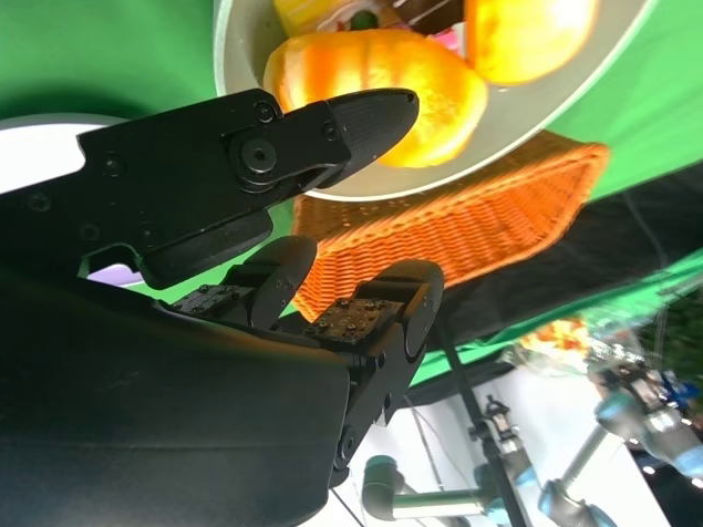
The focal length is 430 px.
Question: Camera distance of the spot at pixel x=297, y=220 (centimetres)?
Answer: 36.3

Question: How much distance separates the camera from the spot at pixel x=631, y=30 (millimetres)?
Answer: 221

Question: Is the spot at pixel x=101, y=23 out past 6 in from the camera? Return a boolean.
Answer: True

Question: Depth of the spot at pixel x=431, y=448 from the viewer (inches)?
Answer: 66.0

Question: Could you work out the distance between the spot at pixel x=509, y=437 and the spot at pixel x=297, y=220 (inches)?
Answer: 47.8

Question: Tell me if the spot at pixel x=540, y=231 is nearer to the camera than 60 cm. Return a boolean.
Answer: True

